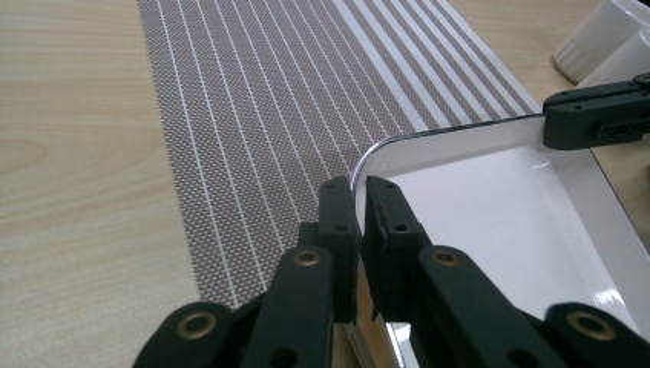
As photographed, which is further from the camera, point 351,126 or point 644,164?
point 644,164

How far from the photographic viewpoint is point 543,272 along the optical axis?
168 mm

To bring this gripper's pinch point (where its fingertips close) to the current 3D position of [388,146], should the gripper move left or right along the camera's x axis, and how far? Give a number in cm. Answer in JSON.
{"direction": "right", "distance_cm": 1.9}

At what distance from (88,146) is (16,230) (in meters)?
0.04

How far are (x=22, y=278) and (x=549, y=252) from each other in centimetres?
23.3

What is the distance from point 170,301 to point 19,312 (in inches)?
1.85

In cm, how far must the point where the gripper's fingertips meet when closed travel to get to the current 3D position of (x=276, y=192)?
6.3

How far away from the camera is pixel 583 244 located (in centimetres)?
18.2

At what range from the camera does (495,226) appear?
0.17 metres

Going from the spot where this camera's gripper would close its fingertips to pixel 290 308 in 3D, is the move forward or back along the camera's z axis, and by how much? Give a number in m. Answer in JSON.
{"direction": "back", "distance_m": 0.057}

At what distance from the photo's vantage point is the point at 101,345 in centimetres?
11.3

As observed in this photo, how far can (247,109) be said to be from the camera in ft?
0.62

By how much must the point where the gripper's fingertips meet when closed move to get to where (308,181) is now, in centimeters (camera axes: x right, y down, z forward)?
(-1.8, -0.9, 6.2)

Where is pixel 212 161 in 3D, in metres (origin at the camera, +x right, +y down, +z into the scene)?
(-0.056, -0.011, 0.165)

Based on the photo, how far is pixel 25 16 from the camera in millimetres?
181

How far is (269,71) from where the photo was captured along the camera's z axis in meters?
0.21

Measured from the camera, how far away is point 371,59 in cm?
25.5

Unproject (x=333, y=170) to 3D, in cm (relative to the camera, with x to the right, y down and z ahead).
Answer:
(0.4, -0.7, 18.5)

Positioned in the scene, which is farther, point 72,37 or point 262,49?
point 262,49

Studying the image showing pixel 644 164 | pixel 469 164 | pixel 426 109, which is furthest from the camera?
pixel 644 164

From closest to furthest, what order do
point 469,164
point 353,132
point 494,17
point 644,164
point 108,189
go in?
point 108,189 < point 469,164 < point 353,132 < point 644,164 < point 494,17

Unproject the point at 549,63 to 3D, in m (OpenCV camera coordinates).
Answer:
(0.239, -0.128, 0.351)

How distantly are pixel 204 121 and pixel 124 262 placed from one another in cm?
8.1

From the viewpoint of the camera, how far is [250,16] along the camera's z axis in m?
0.24

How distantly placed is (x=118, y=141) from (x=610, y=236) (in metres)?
0.26

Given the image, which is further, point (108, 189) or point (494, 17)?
point (494, 17)
